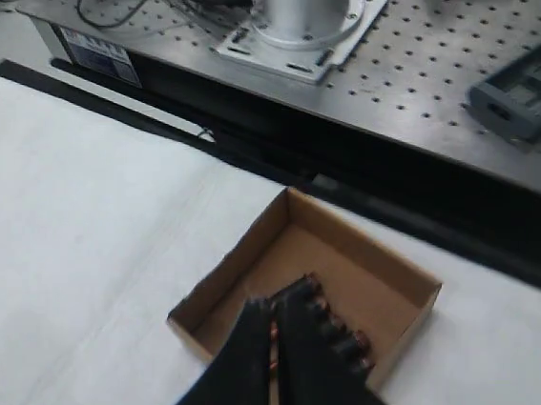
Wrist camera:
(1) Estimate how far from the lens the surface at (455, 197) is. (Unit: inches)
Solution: ~16.8 in.
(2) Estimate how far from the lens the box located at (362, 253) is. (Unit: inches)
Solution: ~15.6 in.
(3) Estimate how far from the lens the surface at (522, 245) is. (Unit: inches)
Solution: ~16.7 in.
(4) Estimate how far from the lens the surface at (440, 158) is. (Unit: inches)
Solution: ~15.8 in.
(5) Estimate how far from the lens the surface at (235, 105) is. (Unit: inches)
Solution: ~20.1 in.
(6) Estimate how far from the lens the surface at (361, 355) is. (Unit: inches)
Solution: ~14.1 in.
